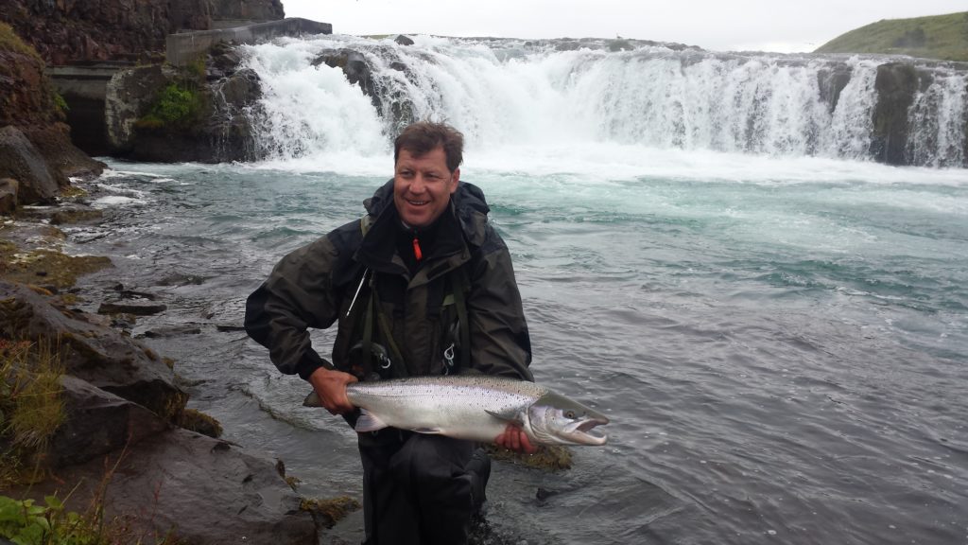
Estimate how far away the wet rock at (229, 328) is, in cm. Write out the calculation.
Edges: (216, 328), (245, 328)
Physical size ≈ 26.9 cm
Apparent size = 245 - 216 = 29 px
Focal length ≈ 800 px
Distance from the camera = focal length * physical size / apparent size = 800 * 26.9 / 29 = 742.1 cm
